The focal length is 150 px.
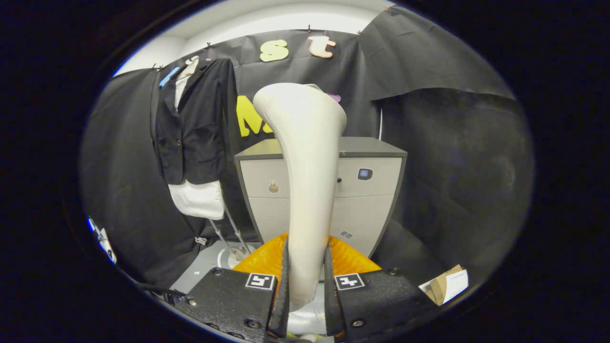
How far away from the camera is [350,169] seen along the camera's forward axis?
43.3cm

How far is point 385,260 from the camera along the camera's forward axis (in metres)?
0.723

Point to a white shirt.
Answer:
(200,200)

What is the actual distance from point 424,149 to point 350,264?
0.659 m

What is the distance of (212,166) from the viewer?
491 mm

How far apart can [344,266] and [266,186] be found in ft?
1.414

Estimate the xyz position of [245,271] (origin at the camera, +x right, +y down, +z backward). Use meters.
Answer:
(-0.040, 0.071, -0.070)

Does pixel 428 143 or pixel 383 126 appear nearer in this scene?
pixel 428 143

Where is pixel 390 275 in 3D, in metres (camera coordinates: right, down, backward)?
(0.046, 0.067, -0.059)

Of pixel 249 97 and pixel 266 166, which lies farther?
pixel 249 97

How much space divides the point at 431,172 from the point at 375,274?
64.0 cm

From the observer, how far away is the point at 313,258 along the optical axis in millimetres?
99

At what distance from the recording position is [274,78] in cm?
76.8

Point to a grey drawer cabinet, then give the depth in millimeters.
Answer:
[371,190], 455 millimeters

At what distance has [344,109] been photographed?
3.009 ft

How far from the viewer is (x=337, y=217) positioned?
51.4cm

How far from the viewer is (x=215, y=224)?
84.0 cm

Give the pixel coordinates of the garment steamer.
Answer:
(307, 181)

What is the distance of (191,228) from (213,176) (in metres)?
1.279

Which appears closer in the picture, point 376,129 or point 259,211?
point 259,211

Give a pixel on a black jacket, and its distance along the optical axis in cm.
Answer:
(195,128), 44.6 cm
